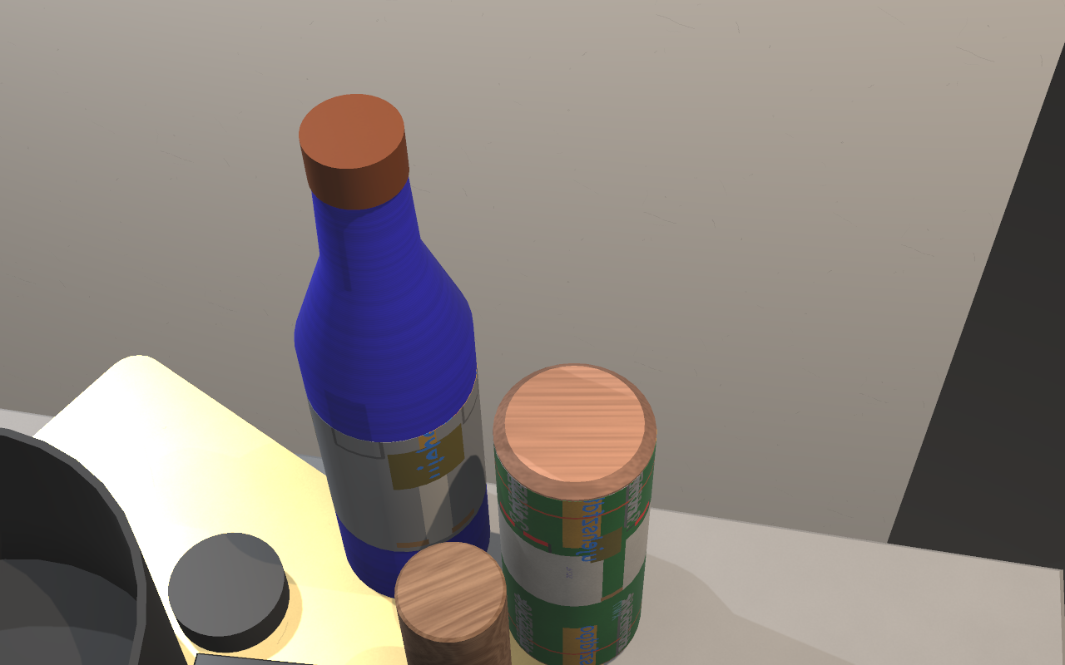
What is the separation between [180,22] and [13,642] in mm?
440

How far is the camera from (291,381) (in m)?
1.18

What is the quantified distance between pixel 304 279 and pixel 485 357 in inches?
5.77

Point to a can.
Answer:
(574,510)

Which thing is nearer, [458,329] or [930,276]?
[458,329]

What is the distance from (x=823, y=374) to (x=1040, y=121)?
0.78 metres

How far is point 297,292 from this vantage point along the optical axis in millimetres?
1078

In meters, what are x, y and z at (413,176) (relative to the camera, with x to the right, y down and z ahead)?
(-0.077, -0.102, 0.954)

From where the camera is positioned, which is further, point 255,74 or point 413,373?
point 255,74

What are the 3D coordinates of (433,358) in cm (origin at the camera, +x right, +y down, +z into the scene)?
(-3.2, 0.8, 47.0)

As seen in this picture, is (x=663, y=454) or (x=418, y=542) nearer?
(x=418, y=542)

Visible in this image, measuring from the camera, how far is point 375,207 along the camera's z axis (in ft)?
1.39

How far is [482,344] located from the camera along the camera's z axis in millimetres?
1087

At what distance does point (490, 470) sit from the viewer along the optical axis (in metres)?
1.23

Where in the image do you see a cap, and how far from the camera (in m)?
(229, 592), 0.569 m

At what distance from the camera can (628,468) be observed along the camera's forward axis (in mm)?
461

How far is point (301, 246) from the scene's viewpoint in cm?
103.4

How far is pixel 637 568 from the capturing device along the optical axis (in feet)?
1.70

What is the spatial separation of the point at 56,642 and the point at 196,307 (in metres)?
0.57
